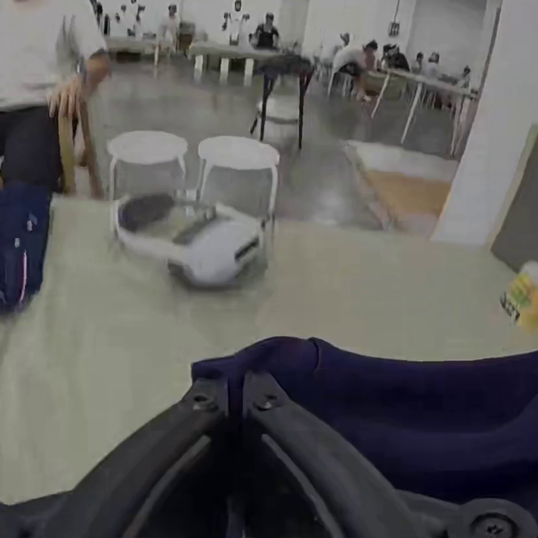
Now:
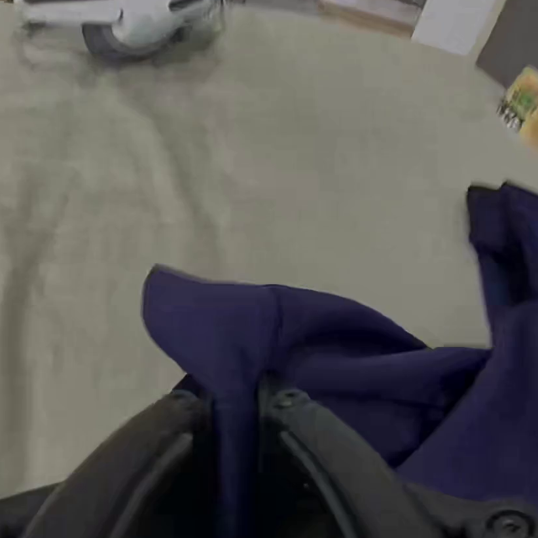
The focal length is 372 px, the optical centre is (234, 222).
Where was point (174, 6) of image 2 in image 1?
[237, 256]
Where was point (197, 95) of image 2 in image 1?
[255, 329]
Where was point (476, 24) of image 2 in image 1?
[494, 207]
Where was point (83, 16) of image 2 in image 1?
[169, 254]
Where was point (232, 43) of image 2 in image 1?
[282, 267]
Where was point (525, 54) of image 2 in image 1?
[530, 245]
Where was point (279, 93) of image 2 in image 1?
[315, 324]
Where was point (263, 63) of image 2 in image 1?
[305, 293]
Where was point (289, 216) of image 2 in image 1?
hidden
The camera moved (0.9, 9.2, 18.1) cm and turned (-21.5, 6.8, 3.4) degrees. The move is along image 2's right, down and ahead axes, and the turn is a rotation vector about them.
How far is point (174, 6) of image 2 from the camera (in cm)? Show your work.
Same point in image 1: (237, 256)
Lens distortion: too large to triangulate
Estimated depth: about 42.1 cm
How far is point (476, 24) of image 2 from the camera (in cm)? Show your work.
Same point in image 1: (494, 207)
Lens distortion: too large to triangulate
Estimated depth: about 83.4 cm
